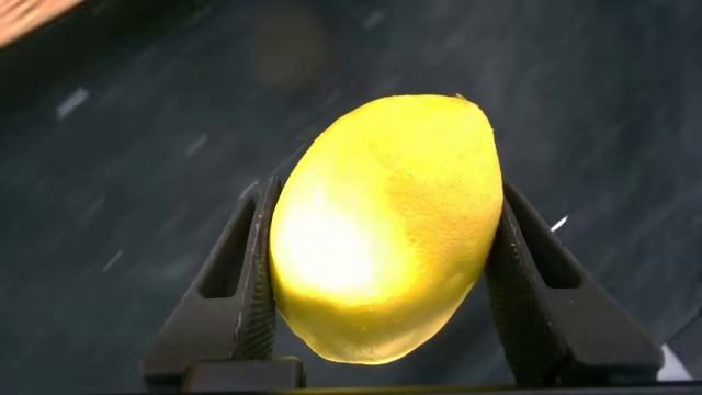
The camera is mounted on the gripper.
the yellow plastic lemon, width
Roughly is fine. Don't use digits.
Sixty millimetres

Report the depth value at the yellow plastic lemon. Roughly is fine. Don't use digits.
Eighty-one millimetres

